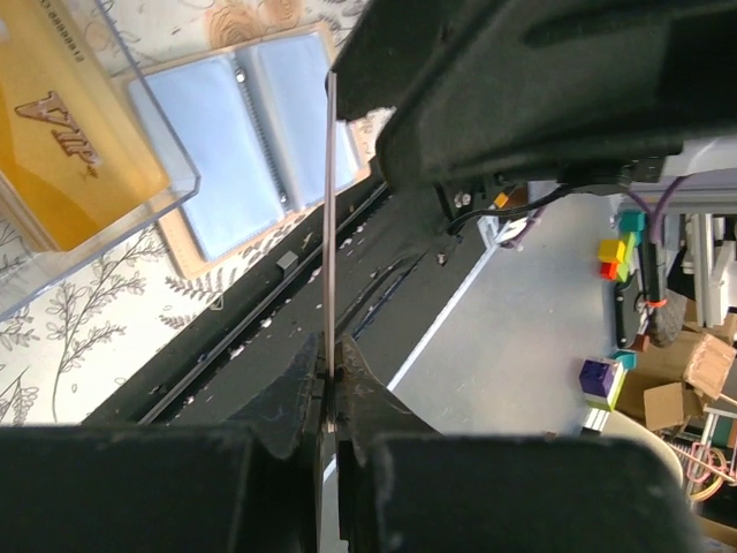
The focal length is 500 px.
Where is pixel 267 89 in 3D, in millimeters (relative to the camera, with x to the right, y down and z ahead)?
(-58, -106, 279)

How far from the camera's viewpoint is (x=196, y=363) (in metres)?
0.273

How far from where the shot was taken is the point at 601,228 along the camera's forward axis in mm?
714

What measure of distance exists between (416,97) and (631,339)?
853mm

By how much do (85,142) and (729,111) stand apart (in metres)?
0.196

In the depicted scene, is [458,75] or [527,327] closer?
[458,75]

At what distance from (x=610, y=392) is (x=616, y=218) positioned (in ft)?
0.836

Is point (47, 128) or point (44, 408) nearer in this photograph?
point (47, 128)

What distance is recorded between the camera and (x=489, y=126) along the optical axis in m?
0.098

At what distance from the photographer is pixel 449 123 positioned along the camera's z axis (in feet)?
0.312

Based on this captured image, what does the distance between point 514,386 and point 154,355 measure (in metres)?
0.416

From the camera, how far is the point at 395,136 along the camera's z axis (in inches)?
3.73

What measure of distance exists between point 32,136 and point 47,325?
89mm

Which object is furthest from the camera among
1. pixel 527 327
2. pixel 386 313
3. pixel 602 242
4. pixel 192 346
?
pixel 602 242

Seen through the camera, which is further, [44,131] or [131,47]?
[131,47]

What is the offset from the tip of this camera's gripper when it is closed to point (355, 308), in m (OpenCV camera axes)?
(0.002, 0.003, 0.212)

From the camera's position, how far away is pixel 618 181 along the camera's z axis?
1.243ft

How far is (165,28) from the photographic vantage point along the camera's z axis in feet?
0.795

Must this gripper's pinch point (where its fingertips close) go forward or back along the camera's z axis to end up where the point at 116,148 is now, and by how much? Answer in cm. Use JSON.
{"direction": "forward", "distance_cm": 4.2}

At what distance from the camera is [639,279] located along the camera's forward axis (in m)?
0.832

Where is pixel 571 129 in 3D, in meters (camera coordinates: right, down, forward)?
(0.040, -0.029, 0.102)

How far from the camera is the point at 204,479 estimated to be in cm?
3.1

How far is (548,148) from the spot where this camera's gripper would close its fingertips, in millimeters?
81

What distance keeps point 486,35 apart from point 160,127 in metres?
0.160

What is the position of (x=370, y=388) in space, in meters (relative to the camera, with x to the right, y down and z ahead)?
(0.000, 0.022, 0.098)

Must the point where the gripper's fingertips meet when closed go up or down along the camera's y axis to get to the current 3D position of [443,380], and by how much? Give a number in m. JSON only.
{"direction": "down", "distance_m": 0.074}

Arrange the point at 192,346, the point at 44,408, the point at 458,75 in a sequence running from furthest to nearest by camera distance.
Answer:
the point at 192,346 > the point at 44,408 > the point at 458,75
